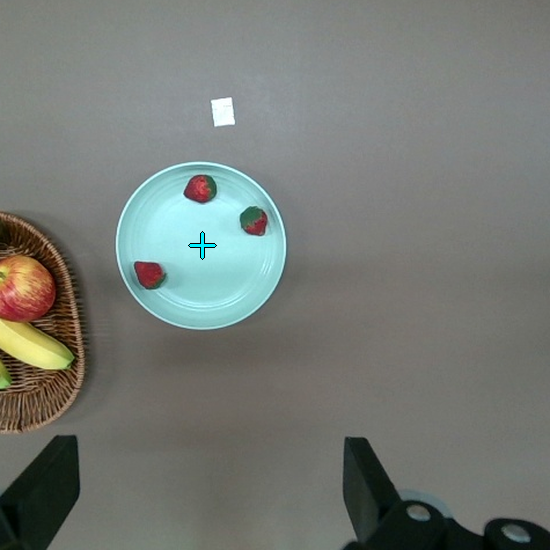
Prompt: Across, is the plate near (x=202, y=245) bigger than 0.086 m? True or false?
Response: true

